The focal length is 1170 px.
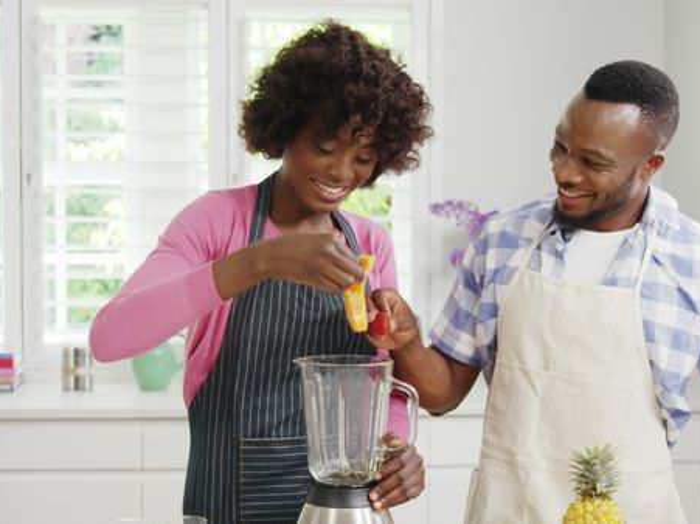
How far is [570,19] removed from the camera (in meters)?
3.68

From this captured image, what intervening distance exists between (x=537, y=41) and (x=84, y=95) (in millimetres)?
1412

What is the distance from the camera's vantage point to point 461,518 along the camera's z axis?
3177 millimetres

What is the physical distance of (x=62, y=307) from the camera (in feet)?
11.7

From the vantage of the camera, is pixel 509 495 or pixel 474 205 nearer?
pixel 509 495

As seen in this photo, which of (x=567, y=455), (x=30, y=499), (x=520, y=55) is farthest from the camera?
(x=520, y=55)

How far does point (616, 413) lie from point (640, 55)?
7.15ft

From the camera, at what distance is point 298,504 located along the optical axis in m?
1.82

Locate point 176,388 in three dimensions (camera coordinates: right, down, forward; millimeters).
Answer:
(-514, 374, 3455)

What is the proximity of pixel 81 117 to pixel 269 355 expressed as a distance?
207 centimetres

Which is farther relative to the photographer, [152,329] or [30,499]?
[30,499]

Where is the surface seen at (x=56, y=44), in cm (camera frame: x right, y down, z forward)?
(-90, -67, 359)

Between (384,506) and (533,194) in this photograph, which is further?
(533,194)

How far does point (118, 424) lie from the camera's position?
10.2ft

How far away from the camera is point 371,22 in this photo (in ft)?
11.9

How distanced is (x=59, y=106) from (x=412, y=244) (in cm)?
116

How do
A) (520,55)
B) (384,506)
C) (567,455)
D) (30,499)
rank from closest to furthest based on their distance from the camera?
(384,506), (567,455), (30,499), (520,55)

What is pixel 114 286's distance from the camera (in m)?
3.62

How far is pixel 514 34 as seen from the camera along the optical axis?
3.67 m

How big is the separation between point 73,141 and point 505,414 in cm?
232

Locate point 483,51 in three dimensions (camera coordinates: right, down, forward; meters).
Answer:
(0.42, -0.66, 3.66)

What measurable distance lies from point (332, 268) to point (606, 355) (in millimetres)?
511

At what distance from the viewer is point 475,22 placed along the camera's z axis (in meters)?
3.66
